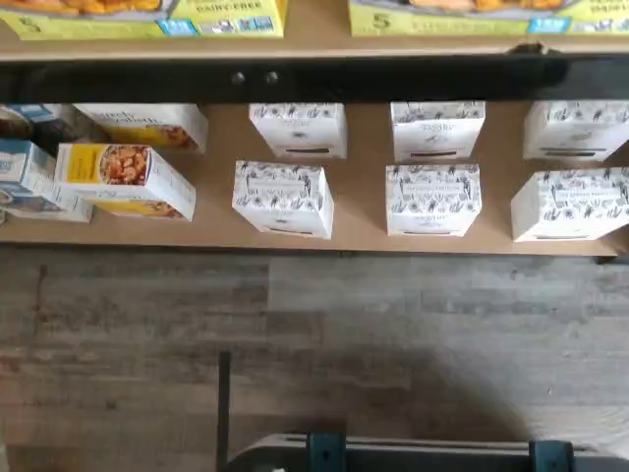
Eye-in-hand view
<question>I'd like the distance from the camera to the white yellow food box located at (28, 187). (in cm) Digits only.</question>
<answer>84.7</answer>
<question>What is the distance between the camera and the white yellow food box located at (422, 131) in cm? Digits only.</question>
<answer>87.4</answer>
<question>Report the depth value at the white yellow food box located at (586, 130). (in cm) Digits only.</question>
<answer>84.6</answer>
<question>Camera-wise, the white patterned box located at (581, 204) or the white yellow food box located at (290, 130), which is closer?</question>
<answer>white patterned box</answer>
